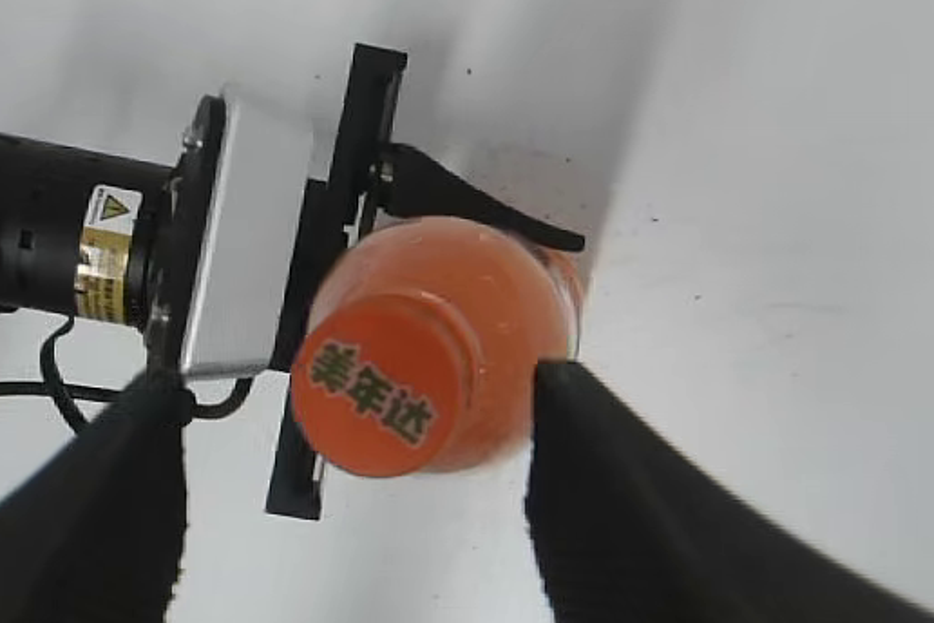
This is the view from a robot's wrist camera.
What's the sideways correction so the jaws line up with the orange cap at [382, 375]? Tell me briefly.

Estimate: 0.4 cm to the right.

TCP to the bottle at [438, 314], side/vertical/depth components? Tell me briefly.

1.4 cm to the right, 0.3 cm up and 2.7 cm forward, gripper frame.

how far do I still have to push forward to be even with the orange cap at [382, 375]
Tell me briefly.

2.1 cm along the approach axis.

